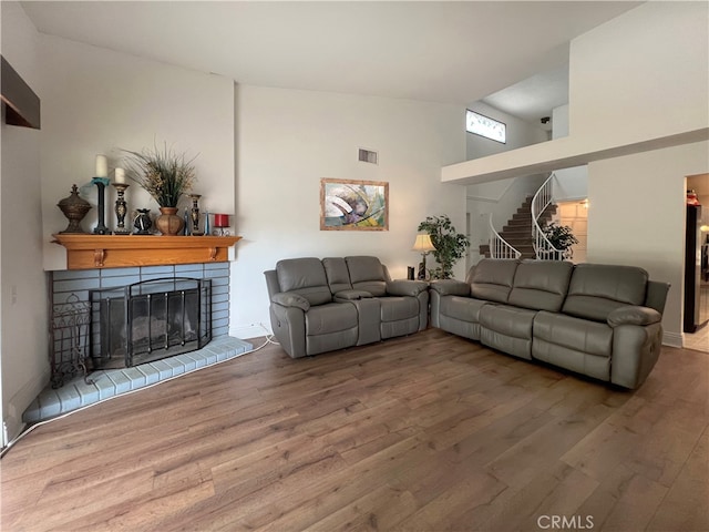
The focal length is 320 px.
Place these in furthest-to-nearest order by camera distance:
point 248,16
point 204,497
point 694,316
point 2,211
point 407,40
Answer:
point 694,316 → point 407,40 → point 248,16 → point 2,211 → point 204,497

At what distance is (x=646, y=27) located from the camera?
3.37 metres

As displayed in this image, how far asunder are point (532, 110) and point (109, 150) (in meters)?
8.52

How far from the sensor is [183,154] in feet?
11.6

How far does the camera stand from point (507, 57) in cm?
387

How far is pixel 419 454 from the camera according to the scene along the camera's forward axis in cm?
183

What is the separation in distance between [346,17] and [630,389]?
4.01 meters

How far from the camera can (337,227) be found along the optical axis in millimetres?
4719

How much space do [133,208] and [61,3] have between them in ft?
5.35

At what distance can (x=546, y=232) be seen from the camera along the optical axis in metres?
7.08

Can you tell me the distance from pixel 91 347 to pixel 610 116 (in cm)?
594

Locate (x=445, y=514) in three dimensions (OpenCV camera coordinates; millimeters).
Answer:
(407, 1108, 1435)

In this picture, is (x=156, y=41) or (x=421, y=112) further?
(x=421, y=112)

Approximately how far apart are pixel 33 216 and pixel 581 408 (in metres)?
4.48

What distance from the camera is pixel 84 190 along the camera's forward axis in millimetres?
2971

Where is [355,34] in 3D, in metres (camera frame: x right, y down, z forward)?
(0.01, -2.29, 3.20)

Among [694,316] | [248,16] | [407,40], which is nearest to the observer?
[248,16]

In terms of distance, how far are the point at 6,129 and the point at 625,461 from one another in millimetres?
4236

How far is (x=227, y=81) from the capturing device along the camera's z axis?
380cm

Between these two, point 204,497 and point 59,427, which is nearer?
point 204,497

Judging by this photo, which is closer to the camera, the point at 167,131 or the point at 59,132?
the point at 59,132

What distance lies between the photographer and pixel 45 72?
2.79m

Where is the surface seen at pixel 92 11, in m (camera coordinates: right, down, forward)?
(-2.10, -2.04, 2.58)
